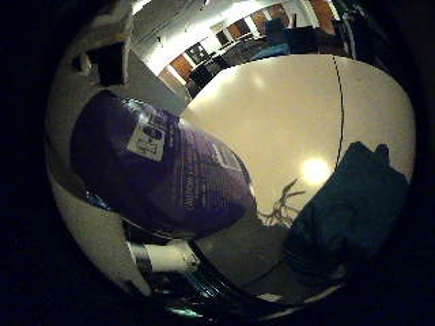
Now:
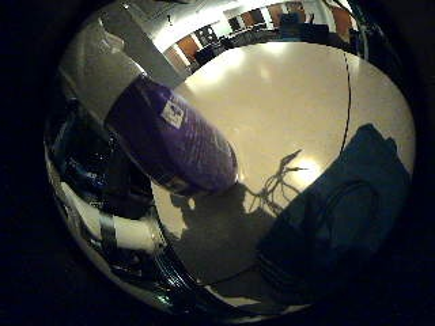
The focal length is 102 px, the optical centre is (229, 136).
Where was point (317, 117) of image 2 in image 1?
[311, 146]
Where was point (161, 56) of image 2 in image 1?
[158, 79]
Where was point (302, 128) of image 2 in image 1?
[299, 158]
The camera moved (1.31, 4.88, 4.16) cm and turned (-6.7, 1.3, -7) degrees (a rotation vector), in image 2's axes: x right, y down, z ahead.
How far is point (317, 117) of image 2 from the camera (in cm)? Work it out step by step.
In image 1: (311, 146)
Lens distortion: too large to triangulate
Depth by eye ≈ 12.8 cm
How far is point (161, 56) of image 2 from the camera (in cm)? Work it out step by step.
In image 1: (158, 79)
Lens distortion: too large to triangulate
Depth by eye ≈ 115.0 cm
